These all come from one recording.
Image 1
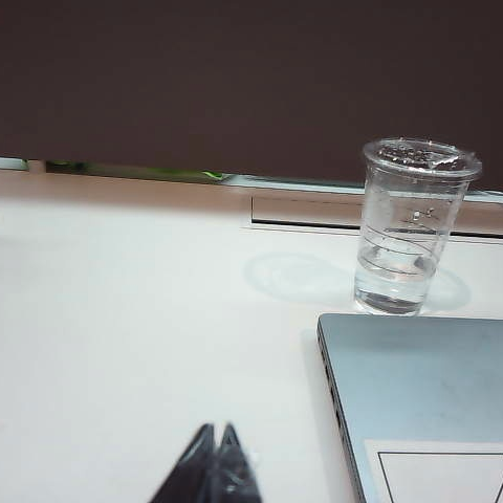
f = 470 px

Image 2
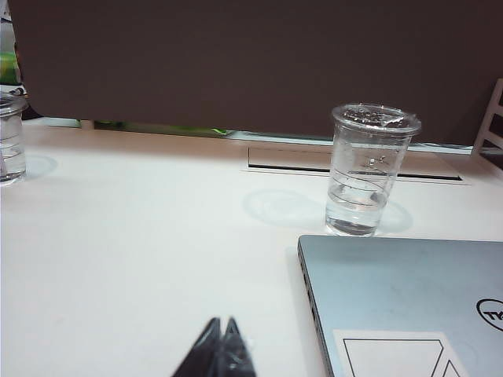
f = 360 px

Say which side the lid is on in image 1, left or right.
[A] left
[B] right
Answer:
[B]
